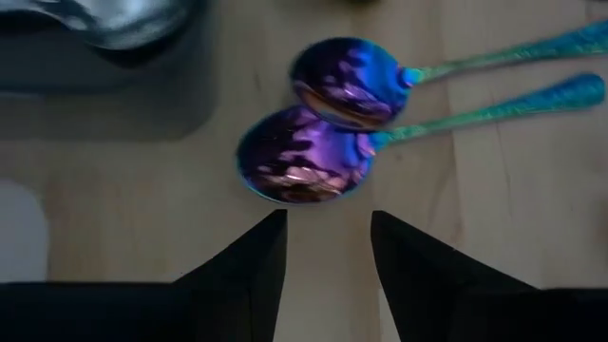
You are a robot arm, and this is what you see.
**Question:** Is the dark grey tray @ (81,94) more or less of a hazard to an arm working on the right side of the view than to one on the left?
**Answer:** less

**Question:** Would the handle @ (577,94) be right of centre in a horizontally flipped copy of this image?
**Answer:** no

